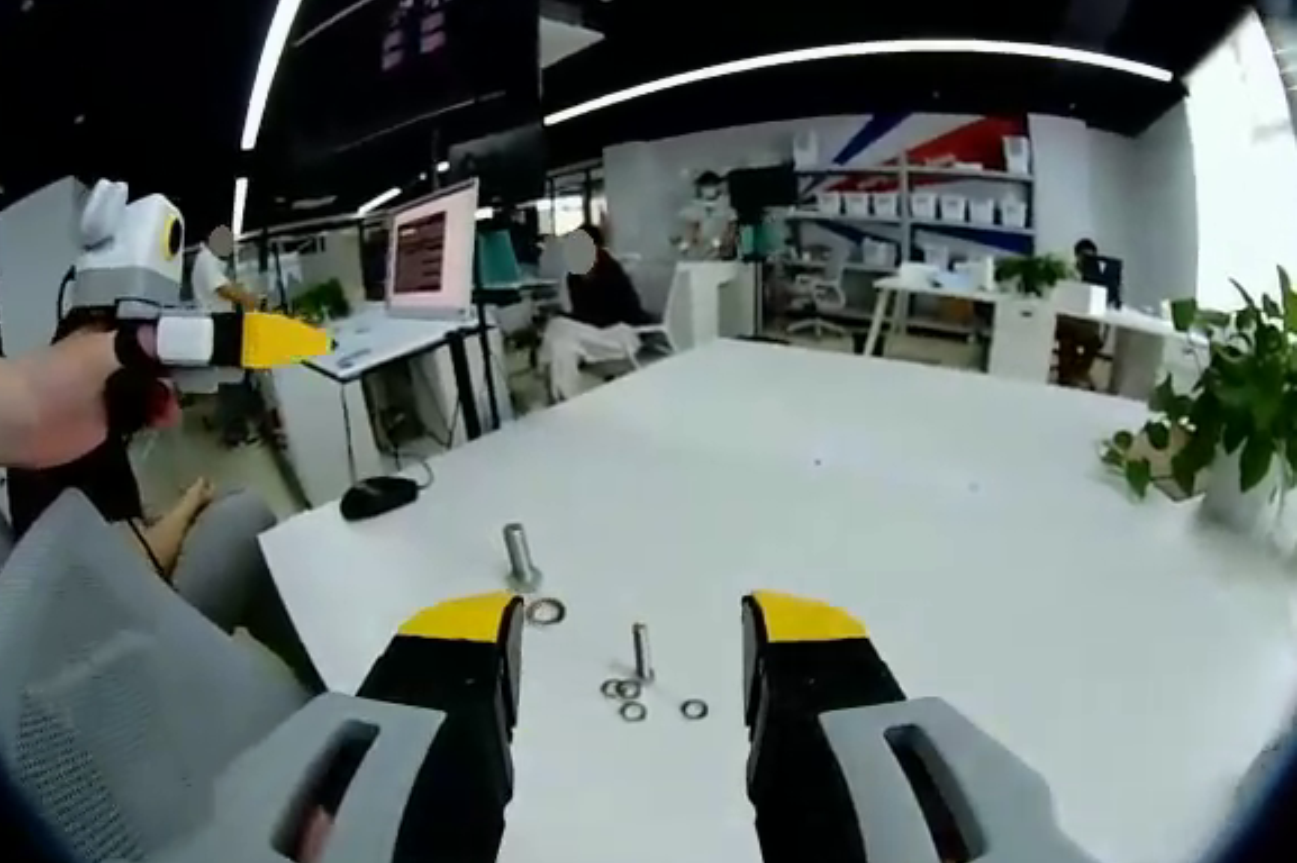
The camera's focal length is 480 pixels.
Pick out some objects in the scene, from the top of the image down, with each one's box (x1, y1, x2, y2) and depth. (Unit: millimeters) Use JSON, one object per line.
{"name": "white storage bin", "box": [940, 193, 967, 222], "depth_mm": 3937}
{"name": "white storage bin", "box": [872, 193, 899, 220], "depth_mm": 4511}
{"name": "white office chair", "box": [787, 245, 852, 337], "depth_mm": 4536}
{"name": "green potted plant", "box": [290, 279, 351, 324], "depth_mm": 2758}
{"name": "black computer mouse", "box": [339, 476, 420, 521], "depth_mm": 551}
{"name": "metal bolt", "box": [504, 524, 542, 593], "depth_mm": 409}
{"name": "metal washer", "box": [526, 598, 566, 627], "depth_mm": 378}

